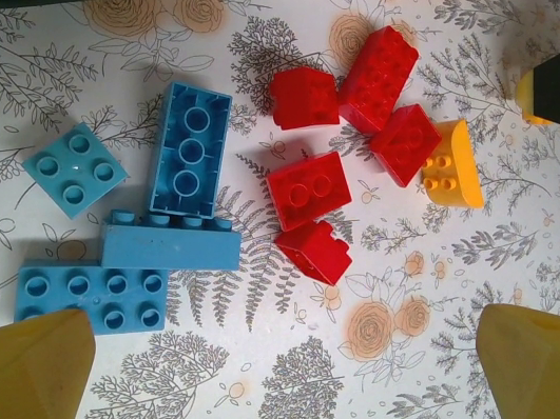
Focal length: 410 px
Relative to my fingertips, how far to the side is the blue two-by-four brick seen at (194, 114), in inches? left by 1.7 inches
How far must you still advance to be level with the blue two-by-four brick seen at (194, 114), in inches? 5.2 inches
